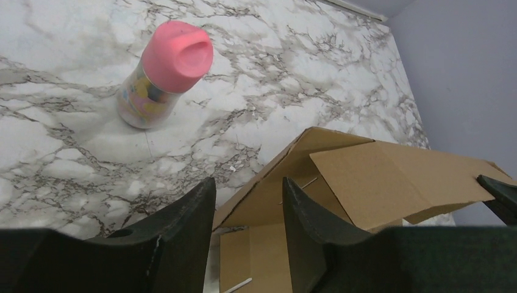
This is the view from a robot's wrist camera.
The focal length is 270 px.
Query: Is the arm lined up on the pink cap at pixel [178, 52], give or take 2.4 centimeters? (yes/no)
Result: no
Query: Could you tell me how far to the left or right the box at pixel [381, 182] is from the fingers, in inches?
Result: My estimate is 3.2 inches to the right.
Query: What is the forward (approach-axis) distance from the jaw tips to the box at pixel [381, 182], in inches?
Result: 0.3 inches along the approach axis.
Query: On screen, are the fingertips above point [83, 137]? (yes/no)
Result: No.
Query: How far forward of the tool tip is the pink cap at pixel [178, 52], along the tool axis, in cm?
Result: Looks like 7.2 centimeters.
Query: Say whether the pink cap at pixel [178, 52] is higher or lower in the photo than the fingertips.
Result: The pink cap at pixel [178, 52] is higher in the photo.
